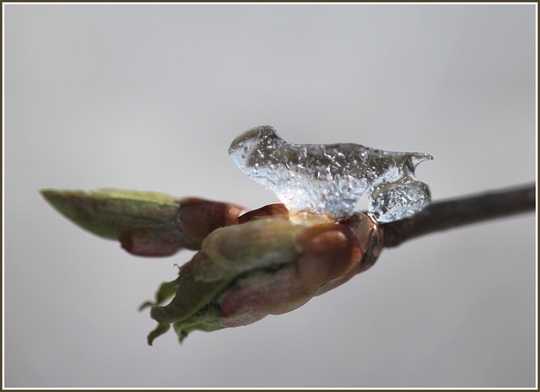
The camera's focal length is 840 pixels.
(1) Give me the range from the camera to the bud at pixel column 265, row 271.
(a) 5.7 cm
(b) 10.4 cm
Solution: a
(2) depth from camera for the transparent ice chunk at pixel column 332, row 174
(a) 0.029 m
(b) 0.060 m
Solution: b
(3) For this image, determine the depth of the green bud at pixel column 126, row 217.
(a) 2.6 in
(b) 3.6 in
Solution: a
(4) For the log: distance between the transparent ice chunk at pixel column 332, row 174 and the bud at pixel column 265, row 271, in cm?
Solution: 0.8 cm
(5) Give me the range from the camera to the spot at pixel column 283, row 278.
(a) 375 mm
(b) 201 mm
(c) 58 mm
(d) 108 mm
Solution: c
